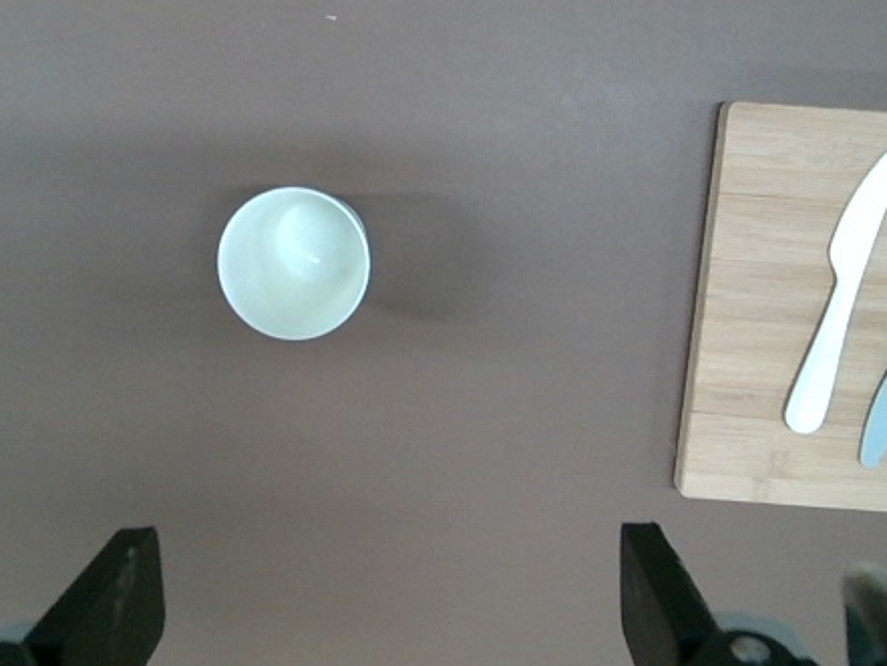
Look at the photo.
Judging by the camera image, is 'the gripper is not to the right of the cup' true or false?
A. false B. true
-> A
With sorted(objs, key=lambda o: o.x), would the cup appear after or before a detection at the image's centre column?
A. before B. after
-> A
